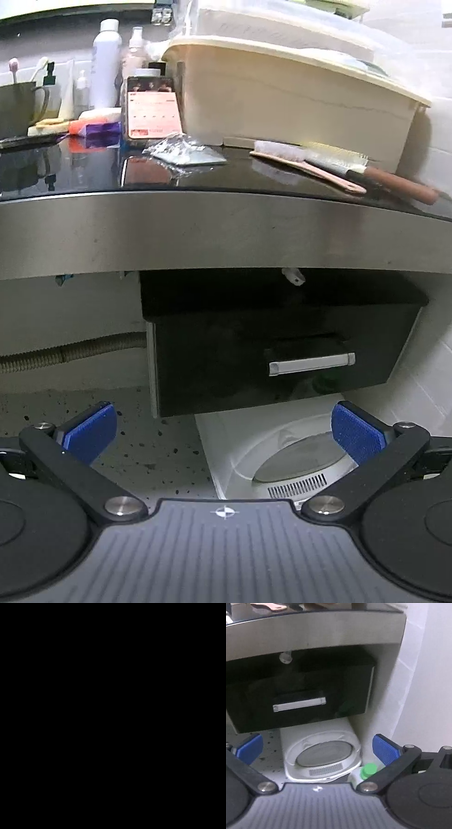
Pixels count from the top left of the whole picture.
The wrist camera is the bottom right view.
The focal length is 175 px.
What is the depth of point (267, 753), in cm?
94.4
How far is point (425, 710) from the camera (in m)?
0.328
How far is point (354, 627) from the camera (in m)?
0.330
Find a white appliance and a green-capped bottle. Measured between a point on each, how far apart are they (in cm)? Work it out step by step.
White appliance: pixel (321, 756), depth ~ 68.4 cm
Green-capped bottle: pixel (368, 771), depth ~ 54.9 cm
Gap in the image plane ~ 16.2 cm
Depth gap = 68.4 - 54.9 = 13.5 cm
Total distance = sqrt(gap in the image plane**2 + depth gap**2) = sqrt(16.2**2 + 13.5**2) = 21.1 cm
